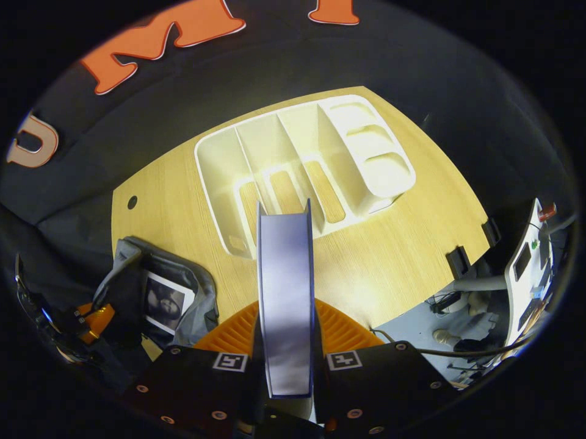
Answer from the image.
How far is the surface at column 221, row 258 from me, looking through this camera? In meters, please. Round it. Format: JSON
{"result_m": 0.41}
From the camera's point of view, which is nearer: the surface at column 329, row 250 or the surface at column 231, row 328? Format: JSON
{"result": "surface at column 231, row 328"}
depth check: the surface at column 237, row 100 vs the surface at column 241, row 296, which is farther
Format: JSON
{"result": "surface at column 237, row 100"}
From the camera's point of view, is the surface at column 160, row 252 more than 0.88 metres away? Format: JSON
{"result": false}
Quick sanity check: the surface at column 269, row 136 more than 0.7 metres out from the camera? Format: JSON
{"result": false}
